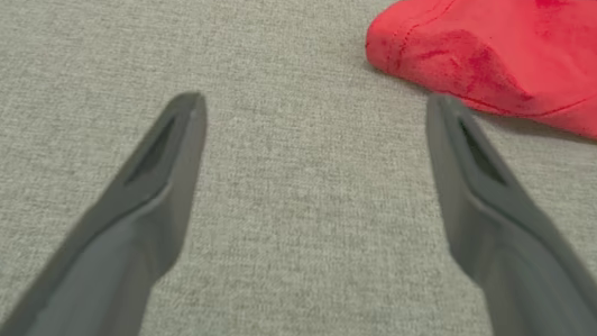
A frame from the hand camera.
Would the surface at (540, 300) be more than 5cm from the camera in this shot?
Yep
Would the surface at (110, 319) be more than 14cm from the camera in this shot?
Nope
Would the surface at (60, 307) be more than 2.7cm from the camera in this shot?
Yep
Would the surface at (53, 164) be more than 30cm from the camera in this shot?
Nope
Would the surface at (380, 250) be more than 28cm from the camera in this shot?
Nope
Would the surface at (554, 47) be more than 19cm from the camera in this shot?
Yep
